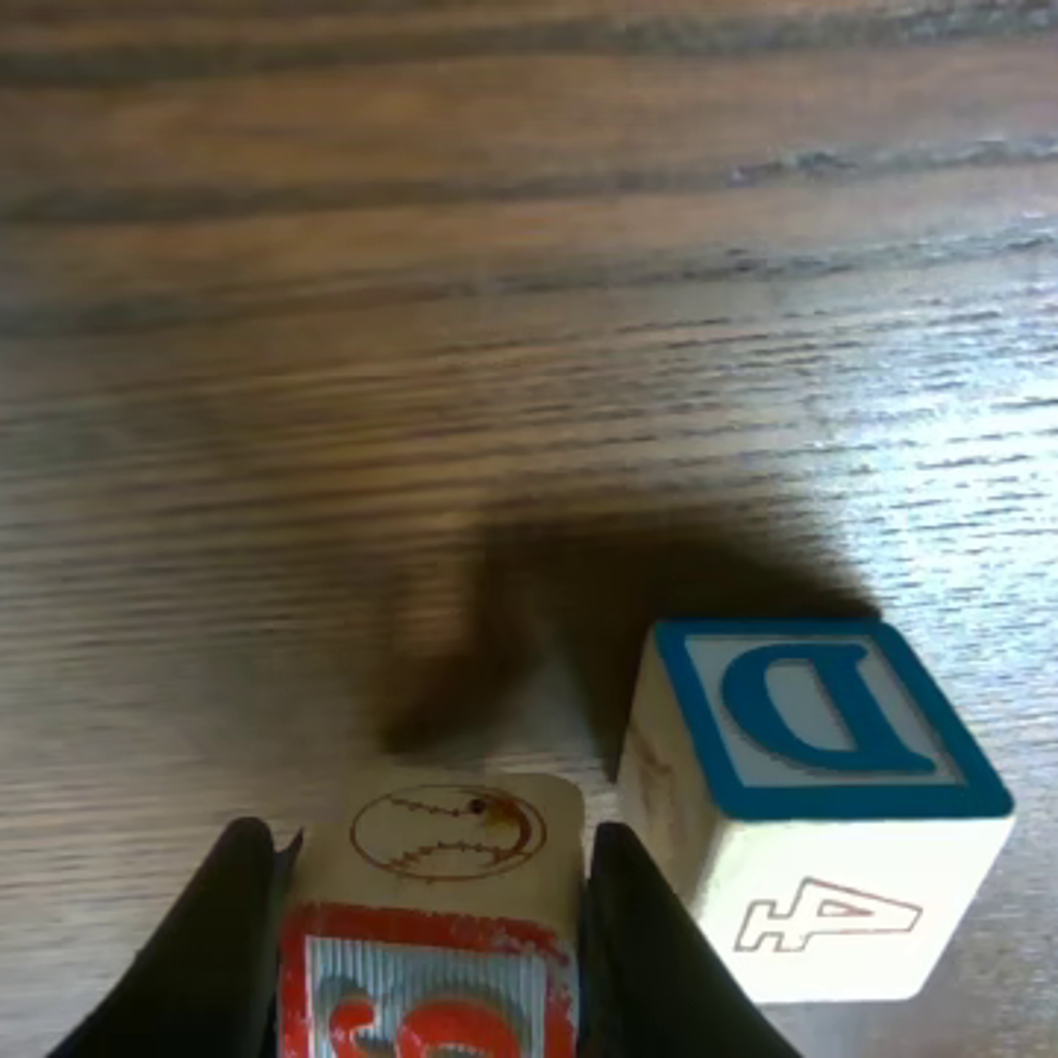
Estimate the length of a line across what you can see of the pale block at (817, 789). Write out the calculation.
Actual size ~ 4.0 cm
Opposite edges: (817, 621), (817, 1000)
Size in the image = 1000 - 621 = 379 px
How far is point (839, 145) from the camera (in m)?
0.083
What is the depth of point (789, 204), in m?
0.086
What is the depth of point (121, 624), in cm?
10.9
